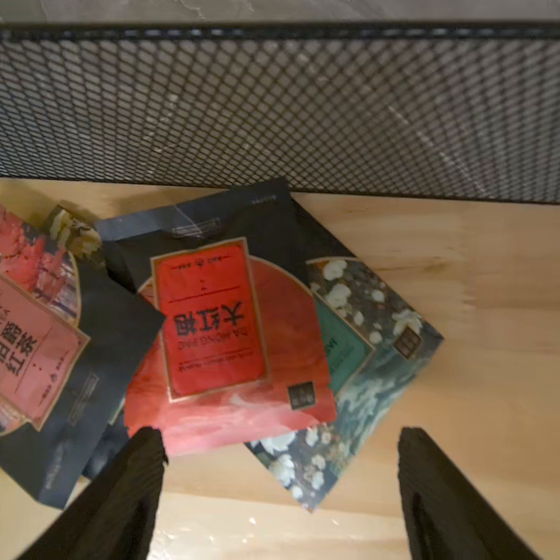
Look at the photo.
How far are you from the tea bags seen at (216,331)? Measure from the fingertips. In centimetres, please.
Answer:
5.0
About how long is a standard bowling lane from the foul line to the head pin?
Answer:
About 18 metres (60 feet)
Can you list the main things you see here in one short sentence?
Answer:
I see several colorful packets, a black mesh panel, a light wooden surface and two dark gripper fingers.
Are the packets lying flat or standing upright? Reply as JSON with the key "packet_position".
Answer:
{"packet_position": "lying flat"}
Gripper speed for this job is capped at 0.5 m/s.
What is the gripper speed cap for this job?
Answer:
0.5 m/s
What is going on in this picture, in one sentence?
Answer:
A robot gripper with dark fingers is over a small pile of printed packets on a wooden surface, beside a black mesh panel.
